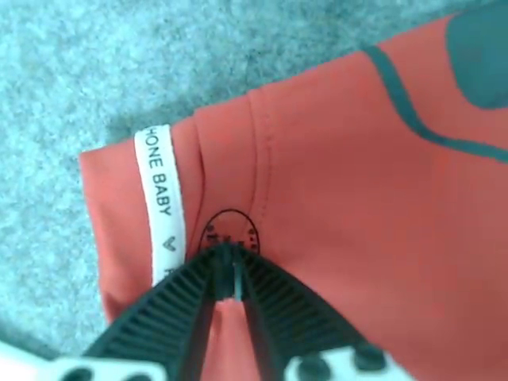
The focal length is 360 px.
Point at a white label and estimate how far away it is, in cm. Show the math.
Location: (152, 140)
Edge pixels: (147, 206), (182, 201)
Span in pixels = sqrt((182 - 147)^2 + (206 - 201)^2) = 35 px
Actual span ≈ 1.1 cm
Distance = focal length * actual span / span in pixels = 360 * 1.1 / 35 = 11.3 cm
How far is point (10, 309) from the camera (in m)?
0.14
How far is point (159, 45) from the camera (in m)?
0.12
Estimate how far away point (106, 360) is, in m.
0.08
